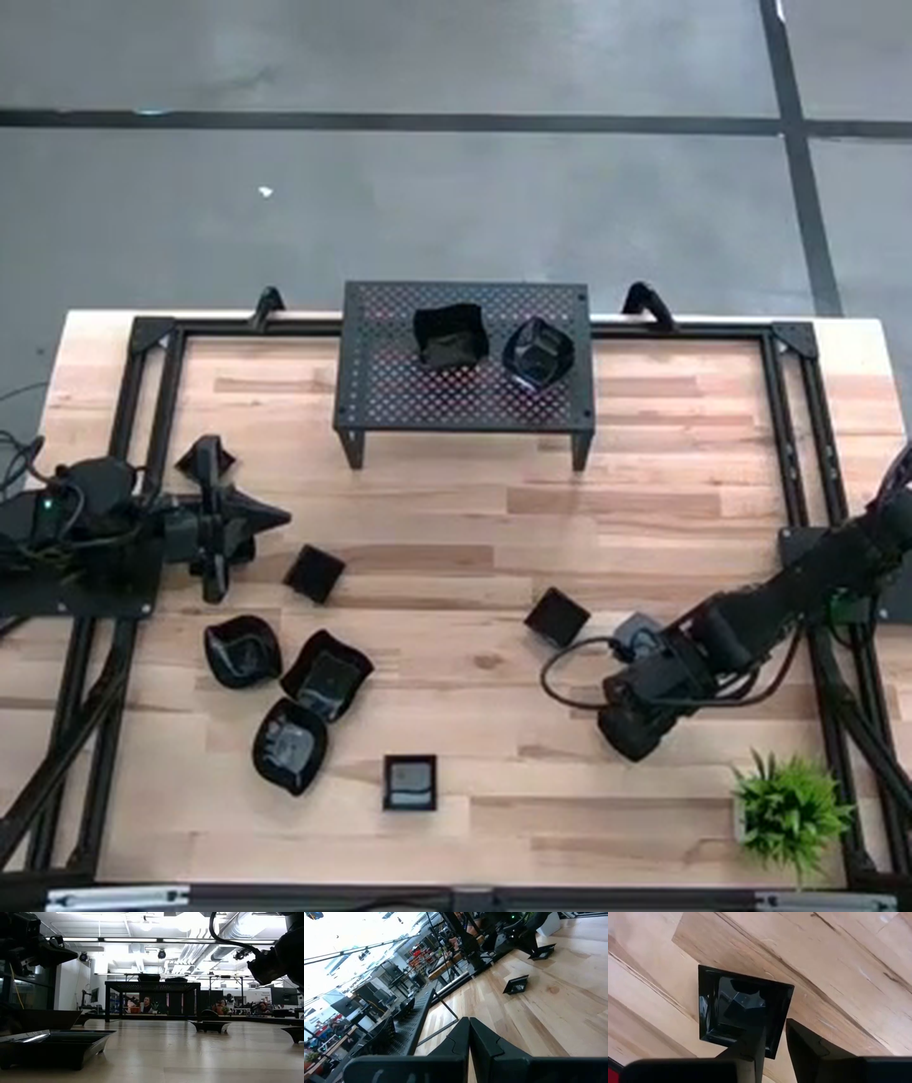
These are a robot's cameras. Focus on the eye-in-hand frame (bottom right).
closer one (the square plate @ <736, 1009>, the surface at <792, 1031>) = the surface at <792, 1031>
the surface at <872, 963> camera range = 95 millimetres
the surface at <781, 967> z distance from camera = 107 millimetres
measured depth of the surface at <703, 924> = 105 millimetres
